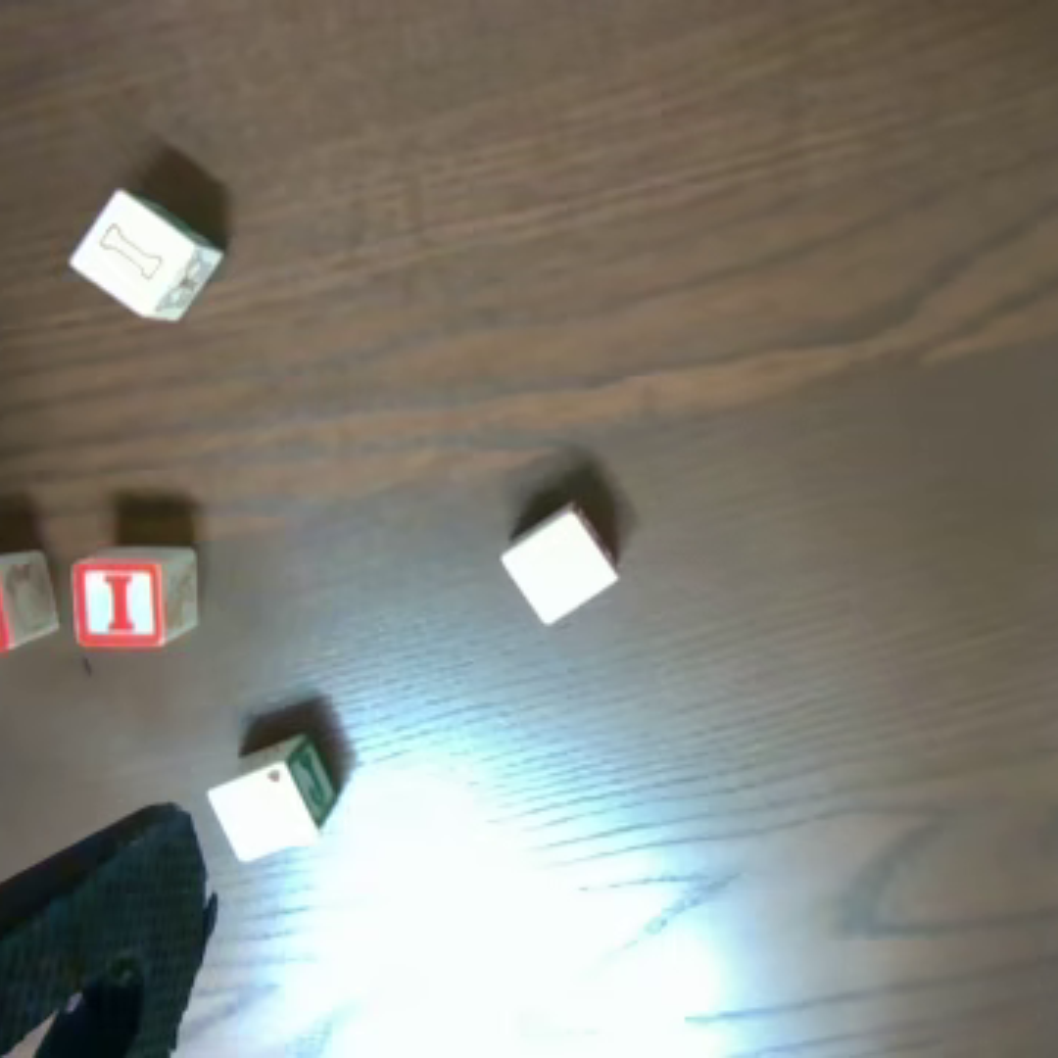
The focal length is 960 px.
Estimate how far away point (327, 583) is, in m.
0.361
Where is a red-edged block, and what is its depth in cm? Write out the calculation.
Location: (136, 583)
Opposite edges: (136, 548), (136, 648)
Apparent size = 648 - 548 = 100 px
Actual size ~ 3.5 cm
Depth = focal length * actual size / apparent size = 960 * 3.5 / 100 = 33.6 cm
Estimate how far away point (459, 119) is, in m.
0.340
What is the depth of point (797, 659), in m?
0.373
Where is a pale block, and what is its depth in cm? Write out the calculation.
Location: (271, 803)
Opposite edges: (256, 756), (294, 845)
Apparent size = sqrt((294 - 256)**2 + (845 - 756)**2) = 97 px
Actual size ~ 3.5 cm
Depth = focal length * actual size / apparent size = 960 * 3.5 / 97 = 34.6 cm
